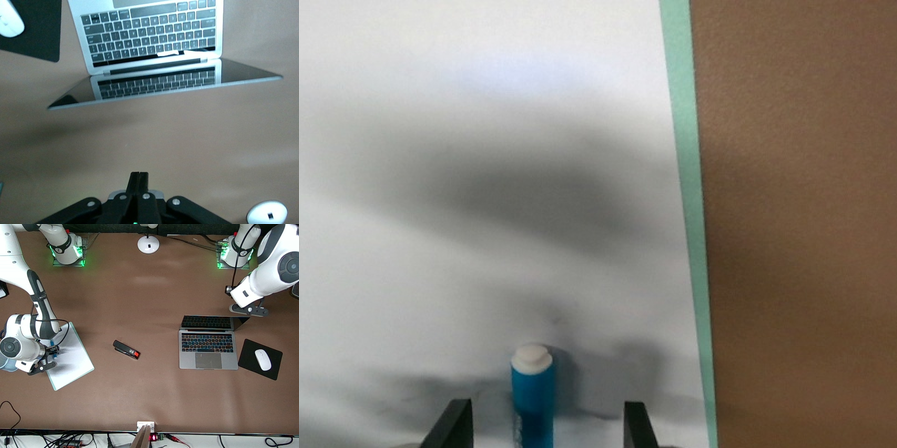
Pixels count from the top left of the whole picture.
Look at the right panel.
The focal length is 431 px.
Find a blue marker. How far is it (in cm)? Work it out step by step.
Location: (533, 434)
Edges: (514, 438), (553, 438)
Size in pixels = 553 − 514 = 39 px
Actual size ≈ 1.5 cm
Distance from the camera = focal length × actual size ÷ size in pixels = 431 × 1.5 ÷ 39 = 16.6 cm
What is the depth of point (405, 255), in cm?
15.4
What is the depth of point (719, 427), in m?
0.183
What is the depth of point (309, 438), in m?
0.176
